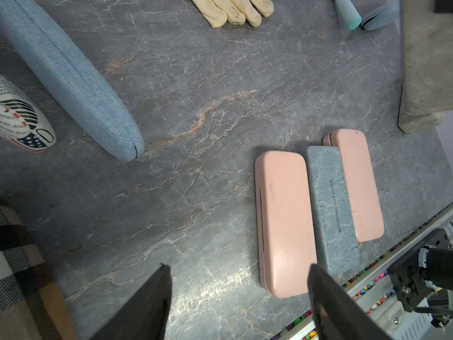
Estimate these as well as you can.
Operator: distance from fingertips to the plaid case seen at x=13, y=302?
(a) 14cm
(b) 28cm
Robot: a
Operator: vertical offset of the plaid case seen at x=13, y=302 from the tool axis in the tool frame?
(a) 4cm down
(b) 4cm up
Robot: a
